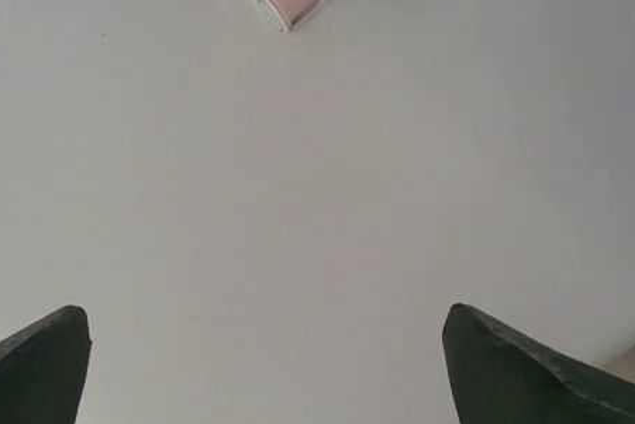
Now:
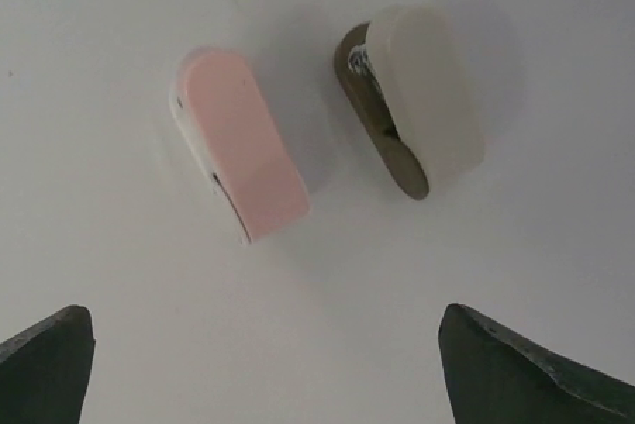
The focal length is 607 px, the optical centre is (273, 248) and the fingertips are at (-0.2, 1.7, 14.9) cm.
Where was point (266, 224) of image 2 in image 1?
[292, 6]
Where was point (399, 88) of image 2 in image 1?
out of view
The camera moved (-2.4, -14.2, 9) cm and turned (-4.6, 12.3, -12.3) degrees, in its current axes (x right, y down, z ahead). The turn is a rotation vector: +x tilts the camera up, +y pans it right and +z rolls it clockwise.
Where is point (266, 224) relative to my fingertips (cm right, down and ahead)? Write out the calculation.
In image 1: (292, 6)
Lens distortion: small
Corrected for the turn = (292, 6) rotated by (4.6, -12.3, 12.3) degrees = (219, -58)
Parallax in y = -58 − 224 = -282 px
Pixels from centre = -58 − 248 = -306 px
Depth = (focal length × move down − pixels from centre × move ahead) / parallax = (607 × (-14.2) − (-306) × 9) / (-282) = (-8619.4 − (-2754)) / (-282) = -5865.4 / (-282) = 20.8 cm
Right of the camera = (x − centre x) × depth / focal length = (266 − 273) × 20.8 / 607 = -0.2 cm
Down from the camera = (y − centre y) × depth / focal length = (224 − 248) × 20.8 / 607 = -0.8 cm
Offset = (right, down, depth) − fingertips = (-0.2, -0.8, 20.8) − (-0.2, 1.7, 14.9) = (0.0, -2.5, 5.9) cm
Between the fingers? no
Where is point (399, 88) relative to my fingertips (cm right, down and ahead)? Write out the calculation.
In image 1: out of view, so can't triangulate
Depth ≈ 19.0 cm
Right of the camera = (x − centre x) × depth / focal length = (399 − 273) × 19.0 / 607 = 3.9 cm
Down from the camera = (y − centre y) × depth / focal length = (88 − 248) × 19.0 / 607 = -5.0 cm
Offset = (right, down, depth) − fingertips = (3.9, -5.0, 19.0) − (-0.2, 1.7, 14.9) = (4.1, -6.7, 4.1) cm
Between the fingers? no
